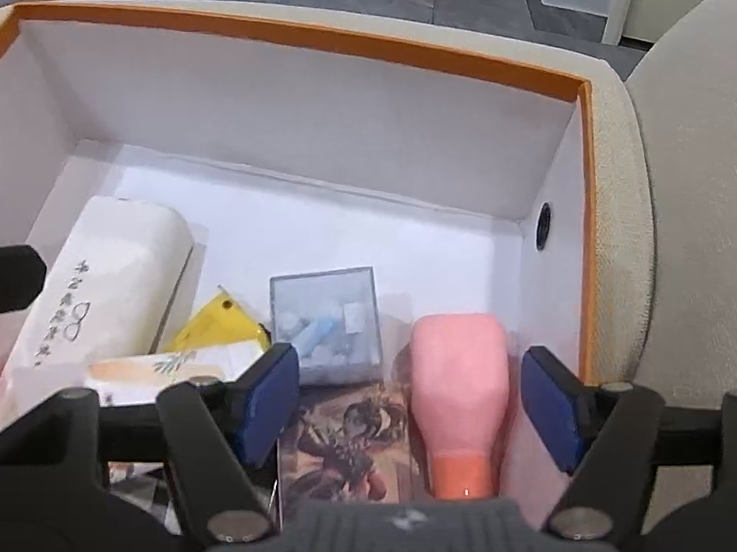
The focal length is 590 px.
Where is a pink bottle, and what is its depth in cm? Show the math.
Location: (462, 387)
Edges: (412, 406), (507, 406)
Apparent size = 507 - 412 = 95 px
Actual size ~ 4.0 cm
Distance from the camera = focal length * actual size / apparent size = 590 * 4.0 / 95 = 24.8 cm
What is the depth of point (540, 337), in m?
0.235
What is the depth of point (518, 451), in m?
0.221
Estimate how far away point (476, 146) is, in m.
0.279
